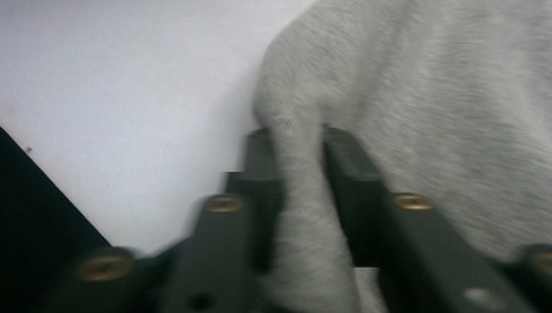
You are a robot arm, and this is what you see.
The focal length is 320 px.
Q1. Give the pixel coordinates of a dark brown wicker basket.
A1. Not in the image

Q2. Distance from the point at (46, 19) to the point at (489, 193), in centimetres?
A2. 18.7 centimeters

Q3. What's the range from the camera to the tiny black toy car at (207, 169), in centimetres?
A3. Not in this picture

